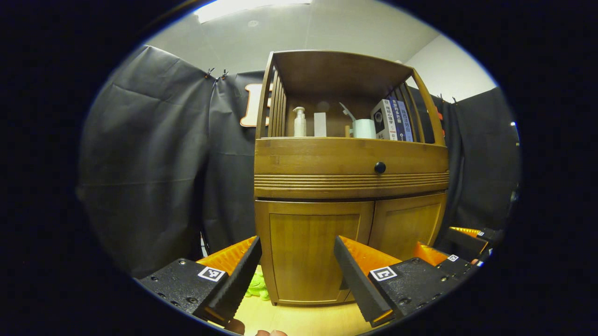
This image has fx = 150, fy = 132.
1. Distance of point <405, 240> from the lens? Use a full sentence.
Point <405, 240> is at a depth of 28.7 cm.
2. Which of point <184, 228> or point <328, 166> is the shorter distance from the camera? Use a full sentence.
Out of point <184, 228> and point <328, 166>, closest to the camera is point <328, 166>.
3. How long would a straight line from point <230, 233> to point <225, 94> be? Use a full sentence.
distance from point <230, 233> to point <225, 94> is roughly 92.0 cm
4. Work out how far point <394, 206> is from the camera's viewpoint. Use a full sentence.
The camera is separated from point <394, 206> by 28.7 cm.
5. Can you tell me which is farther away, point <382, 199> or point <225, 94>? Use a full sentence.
Of point <382, 199> and point <225, 94>, the one with the larger depth is point <225, 94>.
